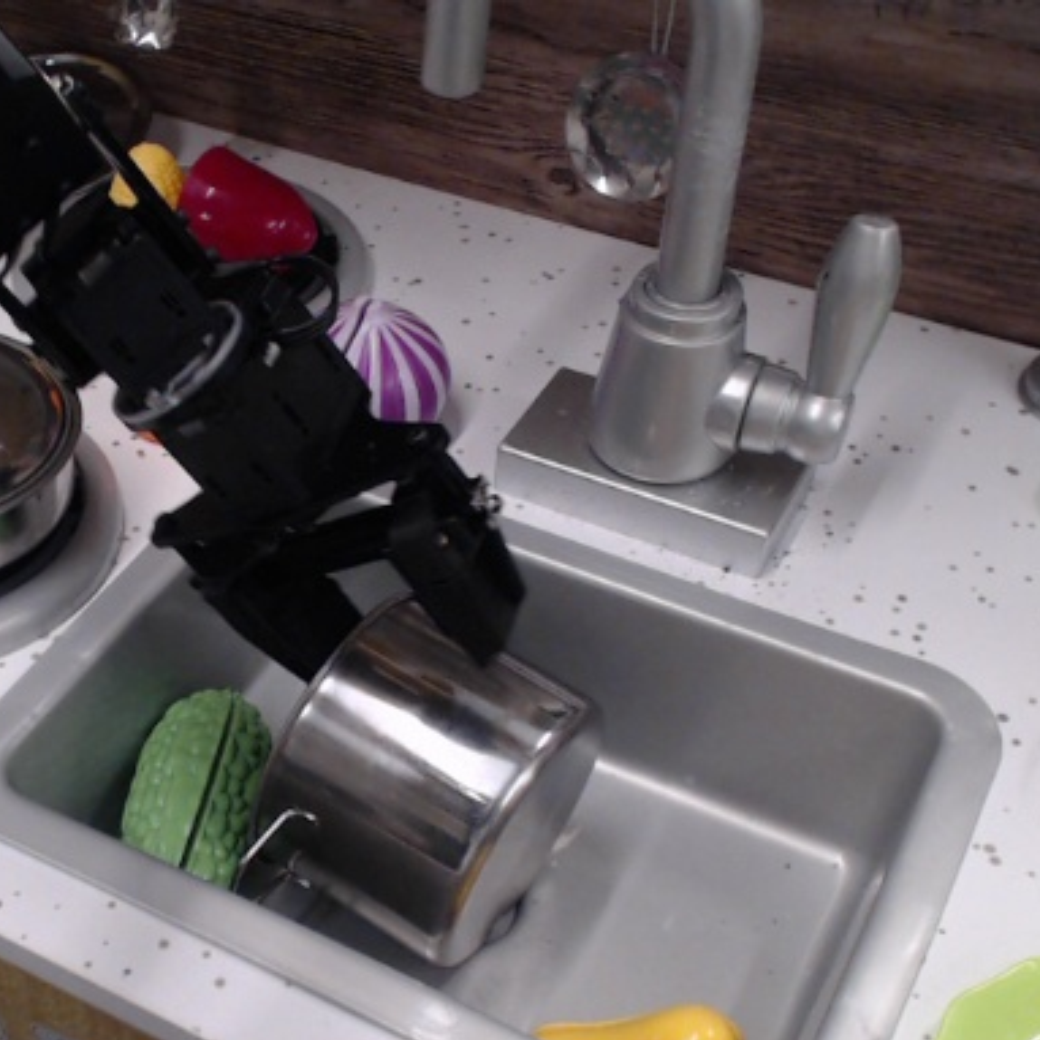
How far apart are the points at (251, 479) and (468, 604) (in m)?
0.06
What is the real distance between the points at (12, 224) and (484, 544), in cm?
14.9
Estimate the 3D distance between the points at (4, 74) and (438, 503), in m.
0.15
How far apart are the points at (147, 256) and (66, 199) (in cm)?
2.2
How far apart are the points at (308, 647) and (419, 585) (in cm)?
6.0
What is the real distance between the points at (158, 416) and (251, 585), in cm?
7.3
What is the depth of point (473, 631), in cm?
42.5
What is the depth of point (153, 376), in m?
0.39
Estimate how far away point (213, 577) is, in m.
0.45
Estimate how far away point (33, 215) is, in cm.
36.0
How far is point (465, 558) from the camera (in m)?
0.41
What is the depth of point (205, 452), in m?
0.41
